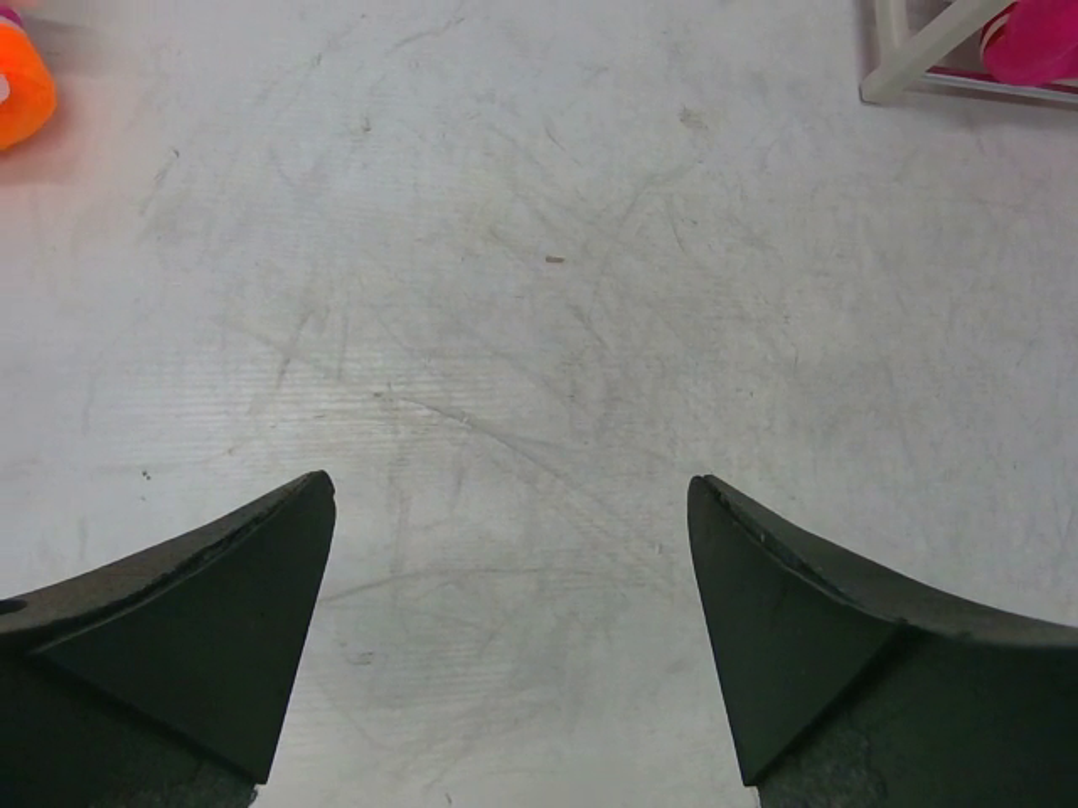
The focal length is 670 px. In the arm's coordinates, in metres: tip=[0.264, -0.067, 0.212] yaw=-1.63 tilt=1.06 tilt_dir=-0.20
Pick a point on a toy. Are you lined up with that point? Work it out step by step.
Toy: at (27, 88)
Where the gripper would land, going straight down: (438, 504)
Error right in the image ≈ -0.188 m
Error up in the image ≈ 0.176 m
Image right, in the arm's axes = (cos(yaw), sin(yaw)) = (cos(-1.63), sin(-1.63)) = (-0.059, -0.998)
Image up, in the arm's axes = (-sin(yaw), cos(yaw)) = (0.998, -0.059)
Move = error right * image right + error up * image up = -0.188 * (-0.059, -0.998) + 0.176 * (0.998, -0.059) = (0.187, 0.177) m
New position = tip + move = (0.264, -0.067) + (0.187, 0.177) = (0.451, 0.110) m
Distance to move = sqrt(0.187^2 + 0.177^2) = 0.257 m
Lined up (within 0.02 m)? 0.257 >= 0.02, so no
